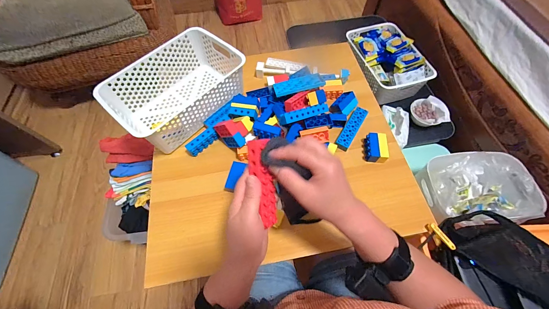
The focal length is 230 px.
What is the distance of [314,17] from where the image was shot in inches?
68.42

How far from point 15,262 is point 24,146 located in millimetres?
476

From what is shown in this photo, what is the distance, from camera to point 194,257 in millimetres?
464

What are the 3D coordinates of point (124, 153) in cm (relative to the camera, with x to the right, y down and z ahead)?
(-51.1, -0.2, 78.8)

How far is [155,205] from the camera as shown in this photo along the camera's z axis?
0.506 metres

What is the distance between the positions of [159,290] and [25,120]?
117.3 centimetres

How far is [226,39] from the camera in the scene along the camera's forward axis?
59.85 inches

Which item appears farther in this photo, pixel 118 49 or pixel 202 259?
pixel 118 49

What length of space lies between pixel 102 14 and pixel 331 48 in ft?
3.204

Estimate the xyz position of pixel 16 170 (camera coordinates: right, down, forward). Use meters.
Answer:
(-1.122, 0.070, 1.003)

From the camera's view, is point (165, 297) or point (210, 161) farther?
point (165, 297)

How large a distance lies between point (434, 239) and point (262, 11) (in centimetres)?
179.8

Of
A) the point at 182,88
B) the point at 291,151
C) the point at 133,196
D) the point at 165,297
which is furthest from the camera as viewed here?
the point at 165,297

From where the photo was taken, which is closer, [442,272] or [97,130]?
[442,272]

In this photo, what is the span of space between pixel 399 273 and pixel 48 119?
5.568 feet

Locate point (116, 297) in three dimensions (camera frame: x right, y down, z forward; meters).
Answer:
(-0.591, 0.534, 0.863)

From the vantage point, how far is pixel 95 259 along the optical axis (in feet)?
3.049

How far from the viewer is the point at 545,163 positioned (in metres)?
0.602

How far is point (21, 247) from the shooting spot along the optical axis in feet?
3.088

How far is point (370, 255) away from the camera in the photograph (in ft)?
1.015

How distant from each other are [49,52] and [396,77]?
139.6cm

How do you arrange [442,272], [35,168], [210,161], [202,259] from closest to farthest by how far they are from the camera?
[442,272], [202,259], [210,161], [35,168]

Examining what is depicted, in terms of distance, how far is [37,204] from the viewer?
3.372ft
